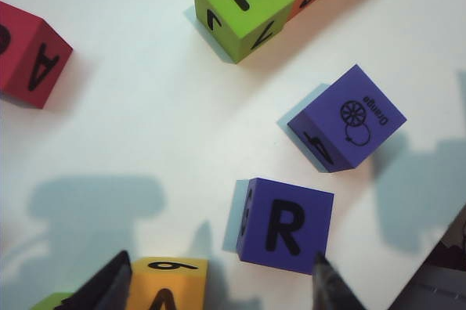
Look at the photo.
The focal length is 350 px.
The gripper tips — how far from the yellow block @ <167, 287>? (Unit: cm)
12.8cm
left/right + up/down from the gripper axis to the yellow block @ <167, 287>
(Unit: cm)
left 4.2cm; down 10.0cm
